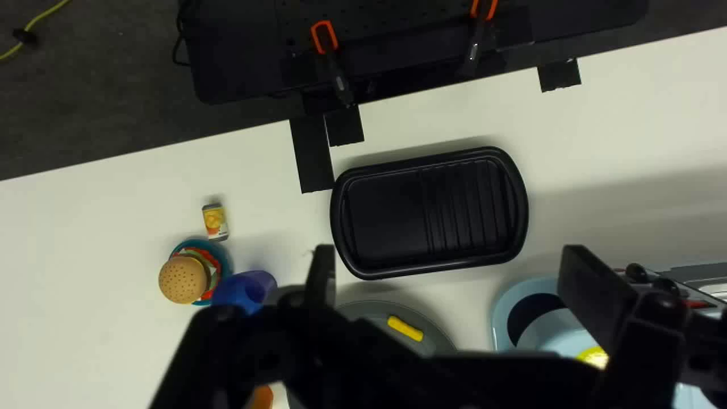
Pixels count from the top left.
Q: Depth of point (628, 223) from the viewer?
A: 0.545 meters or so.
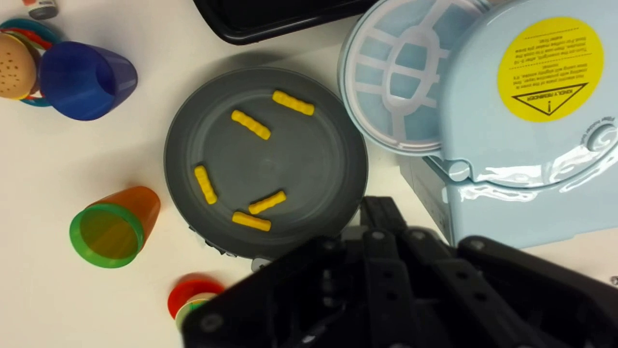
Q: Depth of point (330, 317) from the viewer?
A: 0.118 meters or so.
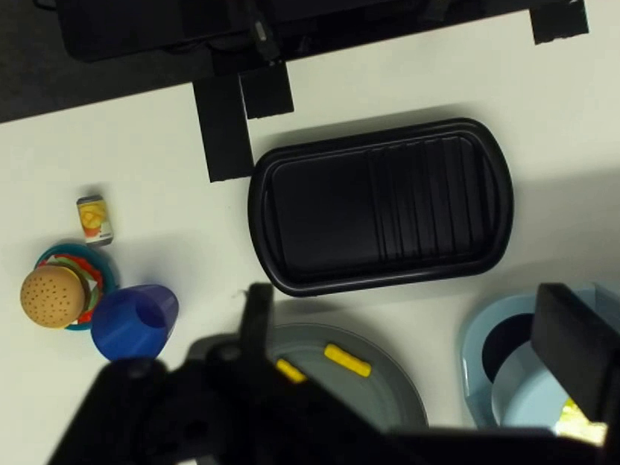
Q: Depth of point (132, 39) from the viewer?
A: 0.562 meters or so.
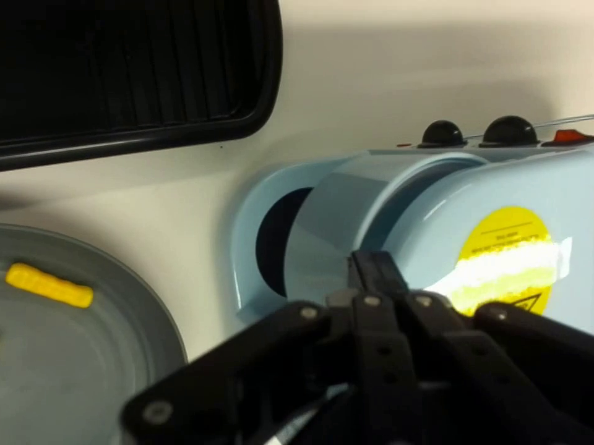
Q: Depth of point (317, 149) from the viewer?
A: 0.383 meters or so.
